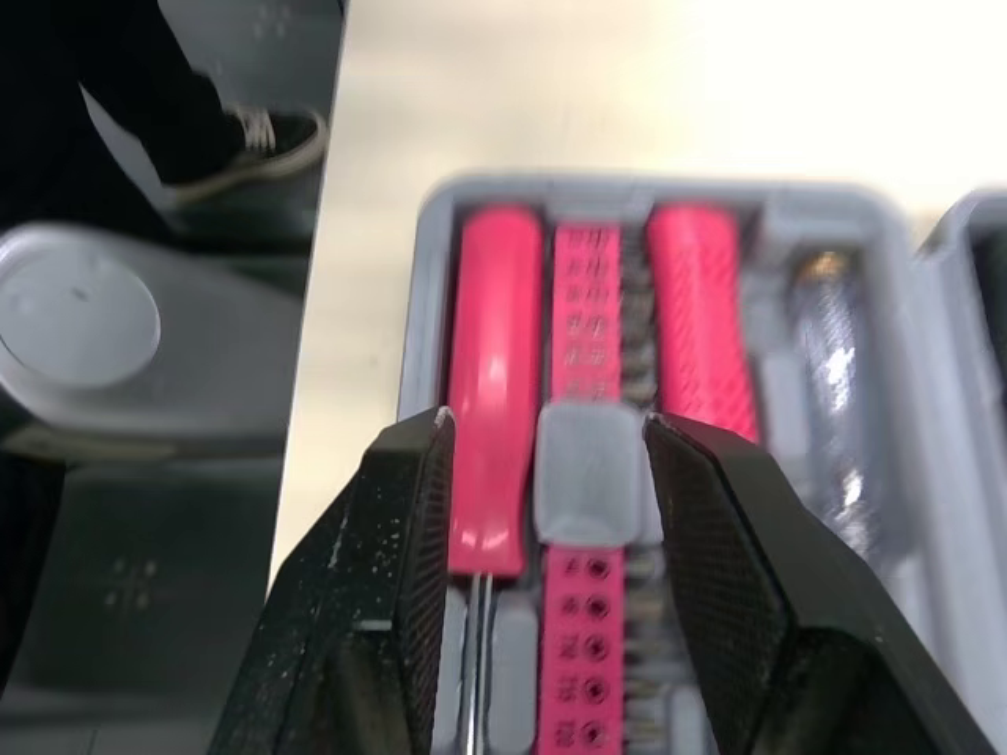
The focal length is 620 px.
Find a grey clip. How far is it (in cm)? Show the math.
Pixel: (587, 474)
Endpoints: (596, 403), (596, 548)
Size in pixels = 548 − 403 = 145 px
Real size ≈ 3.2 cm
Distance = focal length × real size / size in pixels = 620 × 3.2 / 145 = 13.7 cm
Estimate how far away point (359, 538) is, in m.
0.06
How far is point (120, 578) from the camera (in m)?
0.81
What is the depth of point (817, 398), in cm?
14.3
